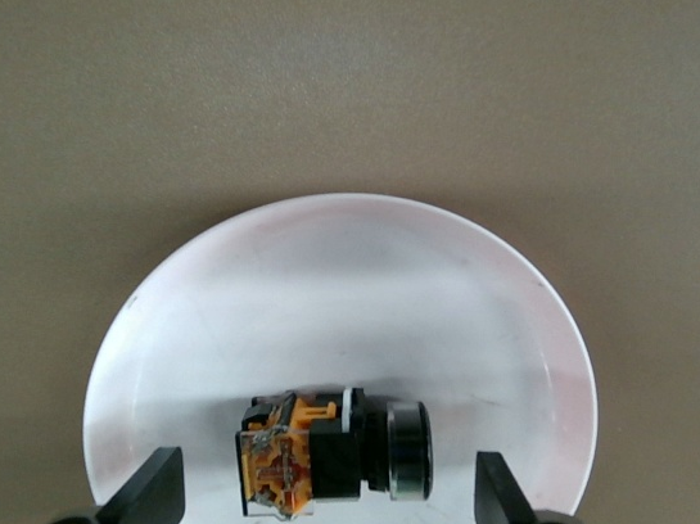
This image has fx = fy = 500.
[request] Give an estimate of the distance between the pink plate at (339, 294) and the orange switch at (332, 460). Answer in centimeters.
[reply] 5.8 centimeters
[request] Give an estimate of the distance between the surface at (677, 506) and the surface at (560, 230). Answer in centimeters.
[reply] 13.8 centimeters
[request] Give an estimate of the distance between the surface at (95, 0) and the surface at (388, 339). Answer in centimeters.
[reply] 15.0 centimeters
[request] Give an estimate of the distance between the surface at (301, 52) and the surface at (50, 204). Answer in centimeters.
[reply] 10.1 centimeters
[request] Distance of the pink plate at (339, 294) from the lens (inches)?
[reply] 7.2 inches
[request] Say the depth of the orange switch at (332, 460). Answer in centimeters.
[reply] 16.6 centimeters
